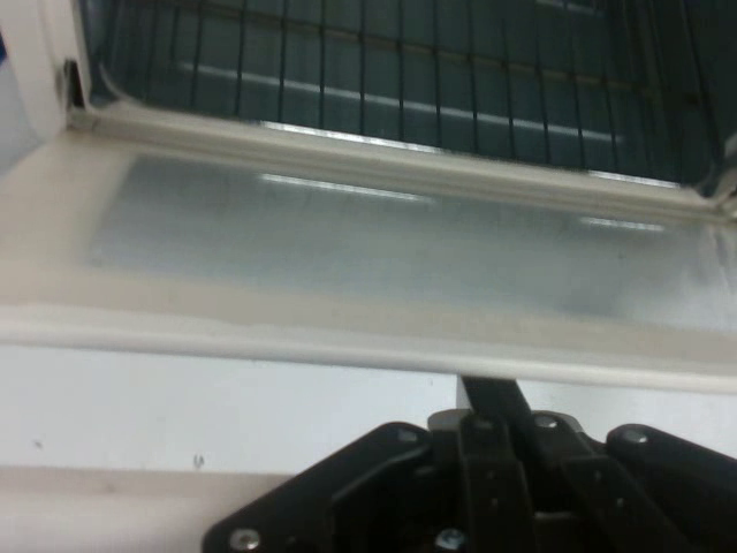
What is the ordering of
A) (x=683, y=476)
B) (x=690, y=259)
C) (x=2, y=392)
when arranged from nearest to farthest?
(x=683, y=476) → (x=2, y=392) → (x=690, y=259)

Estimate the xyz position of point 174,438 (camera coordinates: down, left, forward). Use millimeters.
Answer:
(81, 96, 346)

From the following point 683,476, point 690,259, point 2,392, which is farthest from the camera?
point 690,259

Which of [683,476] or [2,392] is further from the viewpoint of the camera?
[2,392]

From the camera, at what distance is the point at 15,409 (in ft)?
1.089

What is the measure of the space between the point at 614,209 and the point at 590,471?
0.336 metres

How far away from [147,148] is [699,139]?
1.019ft

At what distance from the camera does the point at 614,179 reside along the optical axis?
401 mm

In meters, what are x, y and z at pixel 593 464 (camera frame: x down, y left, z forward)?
(0.031, -0.037, 0.116)

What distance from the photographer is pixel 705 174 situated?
409mm

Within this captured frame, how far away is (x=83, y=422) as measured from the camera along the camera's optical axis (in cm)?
33.8

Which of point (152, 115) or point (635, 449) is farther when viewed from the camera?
point (152, 115)

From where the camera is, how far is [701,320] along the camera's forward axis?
459 mm

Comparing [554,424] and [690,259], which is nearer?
[554,424]

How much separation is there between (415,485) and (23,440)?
0.265 m

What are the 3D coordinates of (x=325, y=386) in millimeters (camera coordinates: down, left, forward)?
(60, 24, 377)

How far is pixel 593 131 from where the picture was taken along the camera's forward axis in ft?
1.331

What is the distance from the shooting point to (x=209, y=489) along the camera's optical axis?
1.126 ft

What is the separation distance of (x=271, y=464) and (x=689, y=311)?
11.35 inches

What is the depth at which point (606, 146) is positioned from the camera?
405 mm

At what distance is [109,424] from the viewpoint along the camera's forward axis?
34.1 cm

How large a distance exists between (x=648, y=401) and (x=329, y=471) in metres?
0.358

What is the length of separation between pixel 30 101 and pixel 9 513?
0.187 meters
